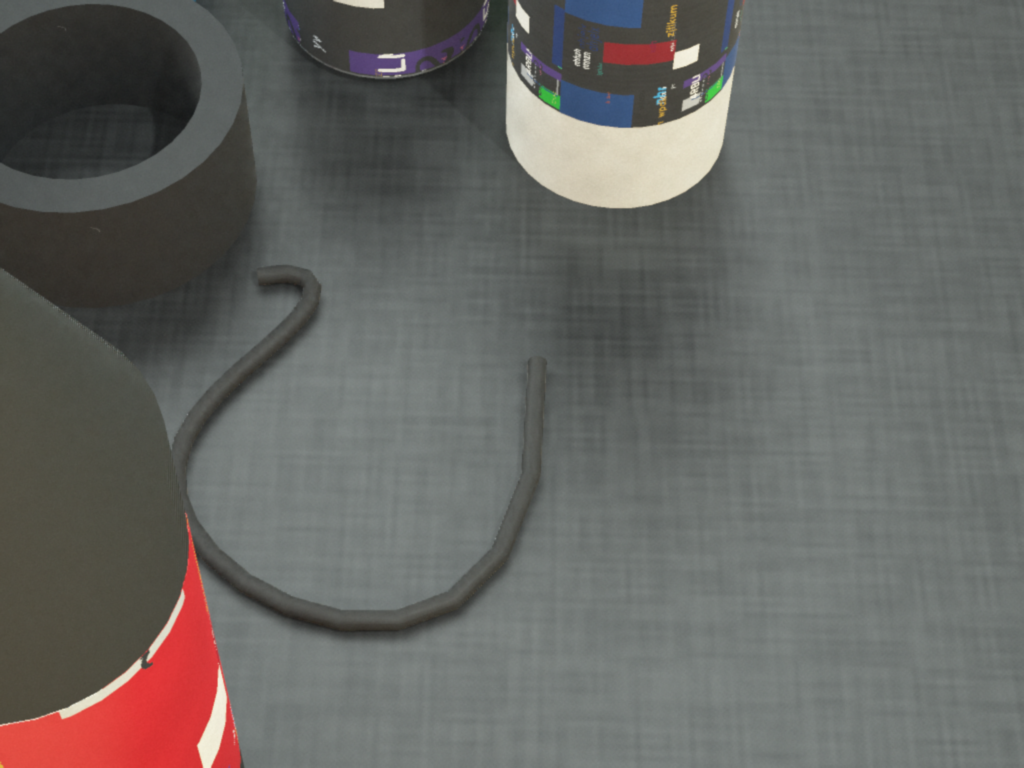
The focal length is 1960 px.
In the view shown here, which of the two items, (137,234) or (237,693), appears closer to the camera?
(237,693)

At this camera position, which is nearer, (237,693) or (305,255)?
(237,693)

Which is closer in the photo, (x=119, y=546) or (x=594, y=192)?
(x=119, y=546)

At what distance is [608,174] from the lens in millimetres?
648

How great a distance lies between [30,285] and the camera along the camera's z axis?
0.629 metres

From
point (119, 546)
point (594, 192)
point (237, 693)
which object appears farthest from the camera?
point (594, 192)

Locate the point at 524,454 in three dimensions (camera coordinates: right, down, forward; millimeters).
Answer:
(4, 22, 599)

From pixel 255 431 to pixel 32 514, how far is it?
0.843 ft

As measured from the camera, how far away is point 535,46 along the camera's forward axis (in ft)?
2.030

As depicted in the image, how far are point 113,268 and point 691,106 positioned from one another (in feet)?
0.627

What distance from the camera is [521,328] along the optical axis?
63.2 cm

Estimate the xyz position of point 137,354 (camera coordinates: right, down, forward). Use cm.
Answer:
(-11.9, -0.9, 62.4)

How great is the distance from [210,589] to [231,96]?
0.159 meters

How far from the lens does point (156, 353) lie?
2.048ft

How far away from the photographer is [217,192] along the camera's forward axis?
62.4 centimetres

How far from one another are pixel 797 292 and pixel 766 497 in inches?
3.17

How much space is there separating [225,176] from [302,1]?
3.33 inches

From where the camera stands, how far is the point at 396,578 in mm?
579

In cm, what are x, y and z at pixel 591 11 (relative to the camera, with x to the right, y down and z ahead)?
(2.4, -11.2, 59.0)

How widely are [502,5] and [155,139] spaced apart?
13.7 centimetres

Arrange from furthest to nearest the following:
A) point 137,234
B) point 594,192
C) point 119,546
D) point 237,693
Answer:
1. point 594,192
2. point 137,234
3. point 237,693
4. point 119,546

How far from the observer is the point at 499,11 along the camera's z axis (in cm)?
71.4

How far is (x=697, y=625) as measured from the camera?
0.572 meters
